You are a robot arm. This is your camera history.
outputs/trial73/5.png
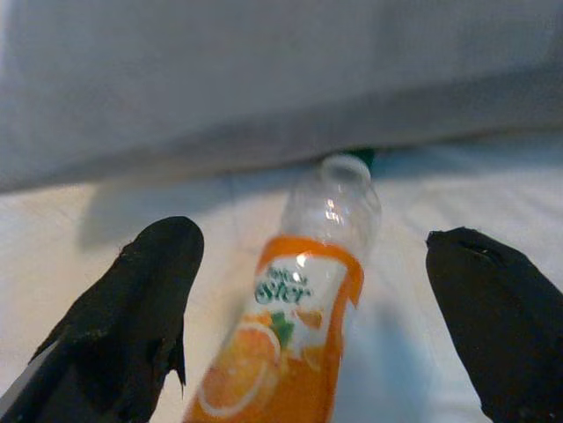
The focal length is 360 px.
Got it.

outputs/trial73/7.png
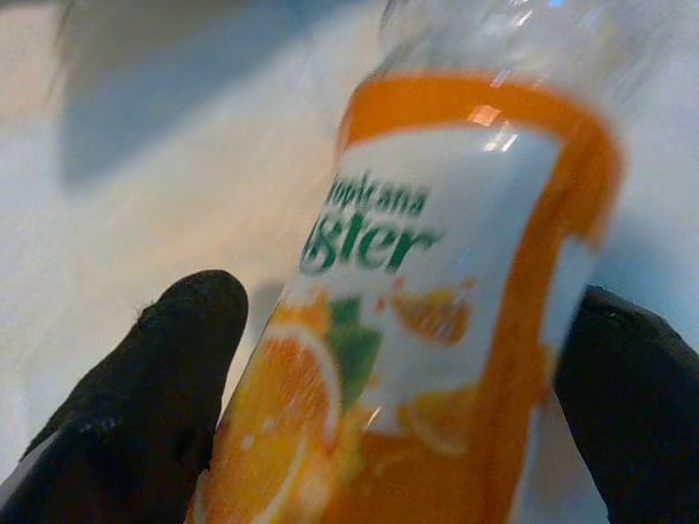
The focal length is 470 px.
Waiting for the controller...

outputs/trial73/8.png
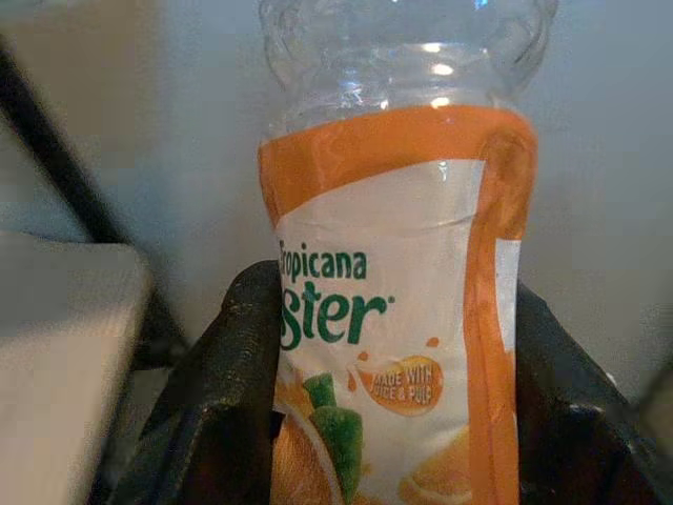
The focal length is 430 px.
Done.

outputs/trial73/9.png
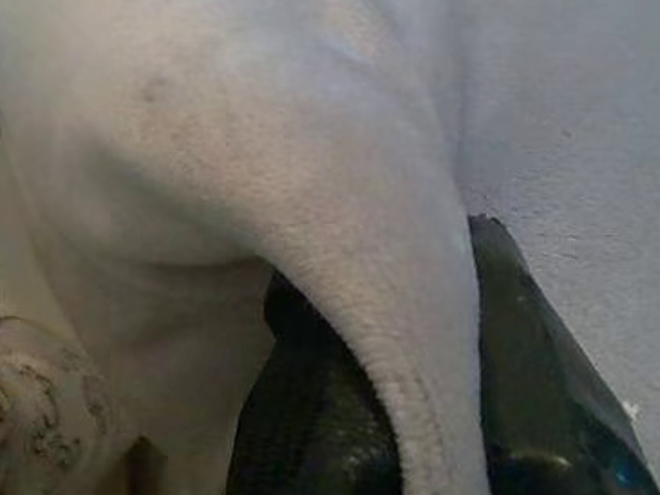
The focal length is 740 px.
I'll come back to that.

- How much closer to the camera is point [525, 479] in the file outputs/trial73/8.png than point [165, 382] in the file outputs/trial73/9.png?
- 6.3 centimeters.
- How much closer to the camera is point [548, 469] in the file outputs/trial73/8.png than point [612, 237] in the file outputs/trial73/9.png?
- 4.5 centimeters.
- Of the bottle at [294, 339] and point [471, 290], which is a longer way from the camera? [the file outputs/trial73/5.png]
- The bottle at [294, 339].
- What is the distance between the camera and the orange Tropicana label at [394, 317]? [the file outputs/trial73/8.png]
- 6.3 centimeters.
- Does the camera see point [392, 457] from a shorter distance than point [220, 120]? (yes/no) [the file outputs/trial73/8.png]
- Yes.
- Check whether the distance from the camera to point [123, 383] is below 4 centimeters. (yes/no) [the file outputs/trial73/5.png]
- No.
